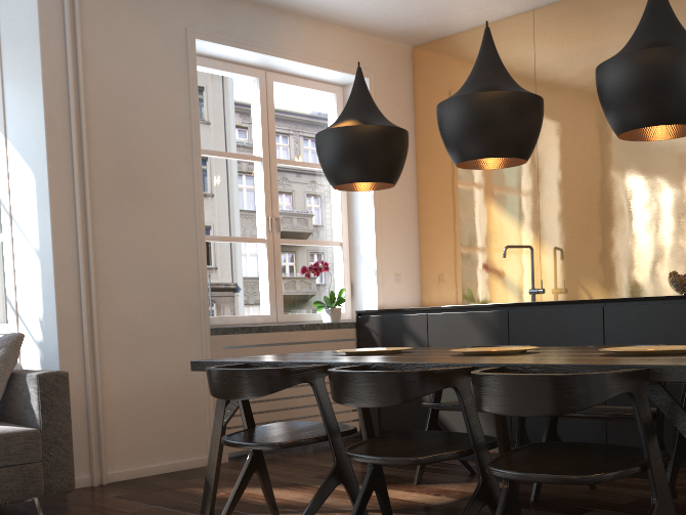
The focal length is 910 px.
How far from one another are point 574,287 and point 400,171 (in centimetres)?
221

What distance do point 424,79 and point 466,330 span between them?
2119 millimetres

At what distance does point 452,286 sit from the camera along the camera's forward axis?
6493 millimetres

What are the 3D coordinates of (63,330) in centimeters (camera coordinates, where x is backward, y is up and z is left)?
(-476, -38, 145)

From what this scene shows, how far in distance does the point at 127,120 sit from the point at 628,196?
9.68 ft

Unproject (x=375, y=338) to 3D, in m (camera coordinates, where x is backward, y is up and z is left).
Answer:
(-6.06, -0.54, -0.22)

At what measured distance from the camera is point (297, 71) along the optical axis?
6237 mm

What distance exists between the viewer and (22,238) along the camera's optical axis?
16.4 feet

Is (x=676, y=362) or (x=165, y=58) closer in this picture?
(x=676, y=362)

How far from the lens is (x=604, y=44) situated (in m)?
5.68

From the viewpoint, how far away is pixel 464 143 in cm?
344

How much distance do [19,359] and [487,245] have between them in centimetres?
311

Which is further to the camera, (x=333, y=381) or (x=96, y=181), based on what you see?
(x=96, y=181)

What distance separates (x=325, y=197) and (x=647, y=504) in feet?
195

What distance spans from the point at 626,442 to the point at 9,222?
11.6 feet

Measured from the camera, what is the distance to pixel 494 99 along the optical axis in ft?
11.0

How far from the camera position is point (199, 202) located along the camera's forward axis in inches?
213

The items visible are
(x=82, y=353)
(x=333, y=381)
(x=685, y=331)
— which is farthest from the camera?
(x=82, y=353)

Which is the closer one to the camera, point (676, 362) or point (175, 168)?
point (676, 362)

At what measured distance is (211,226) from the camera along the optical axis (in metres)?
53.4

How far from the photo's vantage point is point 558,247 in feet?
19.2

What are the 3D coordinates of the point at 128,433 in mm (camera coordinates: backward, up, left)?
(-4954, -968, 1181)

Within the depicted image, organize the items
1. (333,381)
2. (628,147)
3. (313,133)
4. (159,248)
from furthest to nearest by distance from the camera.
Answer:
(313,133), (628,147), (159,248), (333,381)
